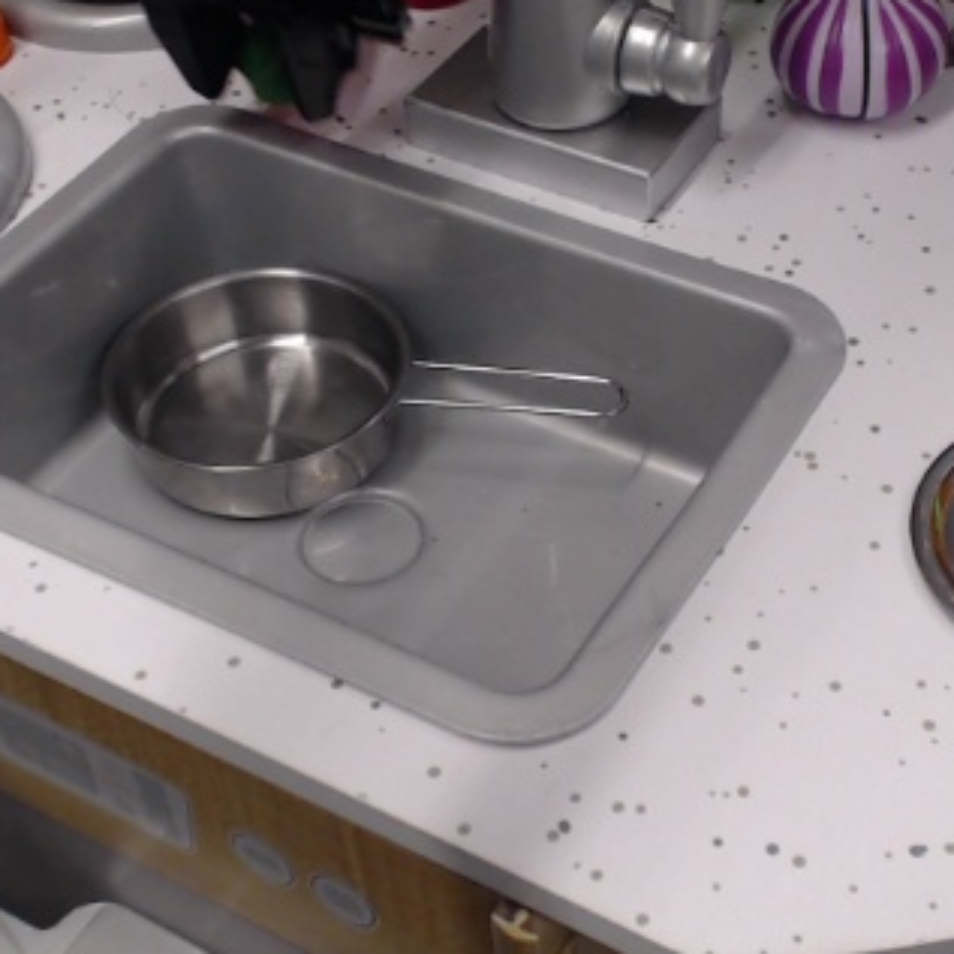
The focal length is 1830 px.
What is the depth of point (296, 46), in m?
0.543
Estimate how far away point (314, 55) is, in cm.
54.4
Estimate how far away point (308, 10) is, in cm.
53.6
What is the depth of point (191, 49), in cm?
56.2
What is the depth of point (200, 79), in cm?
57.4
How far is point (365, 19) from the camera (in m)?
0.539
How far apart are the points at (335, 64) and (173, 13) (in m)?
0.050
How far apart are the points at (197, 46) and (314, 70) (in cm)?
4.2
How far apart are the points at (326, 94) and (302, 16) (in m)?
0.031
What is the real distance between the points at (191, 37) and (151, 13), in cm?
1.6
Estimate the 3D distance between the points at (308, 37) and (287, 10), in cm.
1.4
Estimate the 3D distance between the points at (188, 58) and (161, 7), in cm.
2.3
